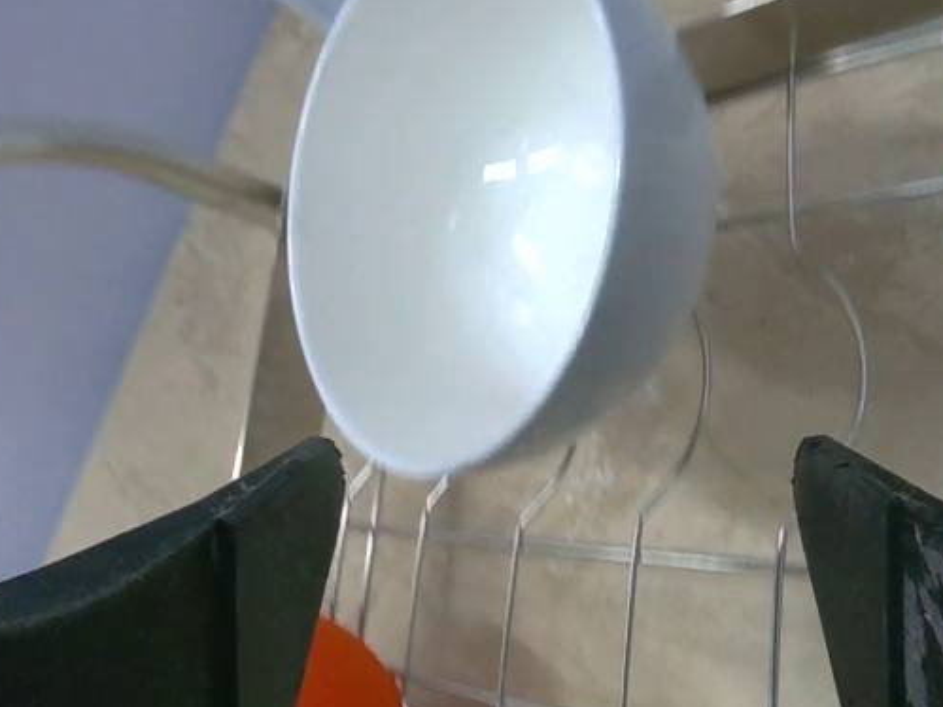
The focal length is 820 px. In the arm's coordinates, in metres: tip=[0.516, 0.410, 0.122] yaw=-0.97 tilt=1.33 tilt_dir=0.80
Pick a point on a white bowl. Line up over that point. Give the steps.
White bowl: at (503, 176)
Going straight down, the gripper lands at: (567, 452)
Offset right in the image ≈ -0.029 m
Offset up in the image ≈ 0.077 m
Image right, in the arm's axes = (cos(yaw), sin(yaw)) = (cos(-0.97), sin(-0.97)) = (0.565, -0.825)
Image up, in the arm's axes = (-sin(yaw), cos(yaw)) = (0.825, 0.565)
Move = offset right · image right + offset up · image up = -0.029 · (0.565, -0.825) + 0.077 · (0.825, 0.565) = (0.047, 0.067) m
Goal = tip + move = (0.516, 0.410) + (0.047, 0.067) = (0.563, 0.477) m
Length of the move = √(0.047² + 0.067²) = 0.082 m
Lined up already (within 0.02 m)? 0.082 ≥ 0.02, so no
